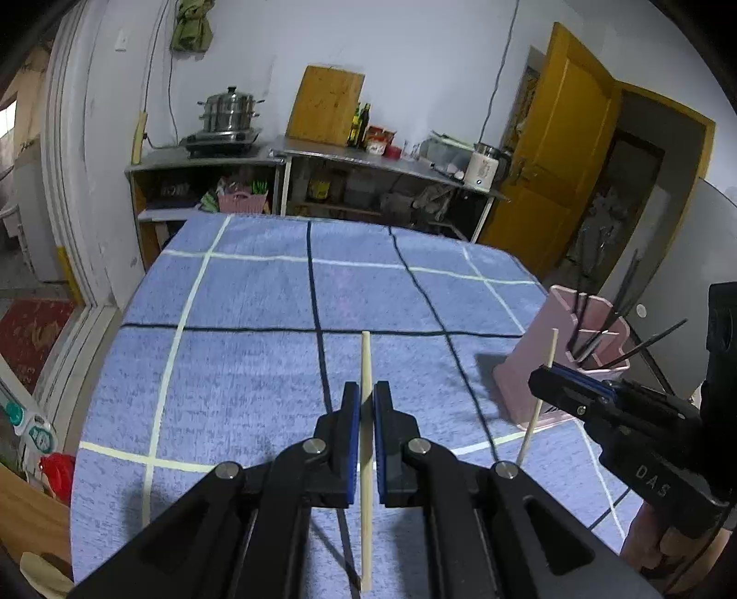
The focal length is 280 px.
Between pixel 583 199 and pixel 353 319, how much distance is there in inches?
80.17

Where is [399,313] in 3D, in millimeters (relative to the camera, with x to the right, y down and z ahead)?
(46, -4, 373)

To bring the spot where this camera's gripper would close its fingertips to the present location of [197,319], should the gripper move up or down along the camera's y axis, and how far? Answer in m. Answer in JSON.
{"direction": "up", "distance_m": 0.032}

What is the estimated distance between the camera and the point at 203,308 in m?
0.30

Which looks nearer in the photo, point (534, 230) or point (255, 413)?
point (255, 413)

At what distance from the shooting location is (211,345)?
266 millimetres

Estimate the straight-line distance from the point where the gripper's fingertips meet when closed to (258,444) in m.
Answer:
0.14

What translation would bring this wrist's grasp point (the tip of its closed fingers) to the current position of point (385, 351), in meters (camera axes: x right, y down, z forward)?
(0.024, 0.005, 0.188)

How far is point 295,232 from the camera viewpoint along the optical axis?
47.3cm

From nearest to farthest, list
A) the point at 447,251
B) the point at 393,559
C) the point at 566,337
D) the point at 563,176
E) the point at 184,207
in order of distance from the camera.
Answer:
1. the point at 393,559
2. the point at 566,337
3. the point at 447,251
4. the point at 184,207
5. the point at 563,176

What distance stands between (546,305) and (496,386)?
0.387ft

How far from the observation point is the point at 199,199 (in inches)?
40.85

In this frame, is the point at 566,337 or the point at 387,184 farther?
the point at 387,184

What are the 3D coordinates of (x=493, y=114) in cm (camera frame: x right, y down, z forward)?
(79.7, -125.3, 129.3)

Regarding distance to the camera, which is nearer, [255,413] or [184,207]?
[255,413]

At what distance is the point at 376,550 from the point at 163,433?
19.9 centimetres

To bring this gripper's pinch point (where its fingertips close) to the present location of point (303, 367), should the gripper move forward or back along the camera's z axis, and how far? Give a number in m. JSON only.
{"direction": "forward", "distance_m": 0.149}

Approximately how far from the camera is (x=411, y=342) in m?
0.34

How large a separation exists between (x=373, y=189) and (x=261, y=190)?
2.115 feet

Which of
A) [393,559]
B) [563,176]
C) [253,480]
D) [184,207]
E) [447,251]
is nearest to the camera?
[253,480]

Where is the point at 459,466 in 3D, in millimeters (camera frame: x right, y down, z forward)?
(26, 42, 68)

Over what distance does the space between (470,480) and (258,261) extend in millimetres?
397

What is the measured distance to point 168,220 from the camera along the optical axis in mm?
998

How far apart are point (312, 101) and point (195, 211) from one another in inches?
31.45

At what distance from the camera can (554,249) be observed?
1692 mm

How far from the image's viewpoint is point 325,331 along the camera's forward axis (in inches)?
12.63

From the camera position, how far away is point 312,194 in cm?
138.3
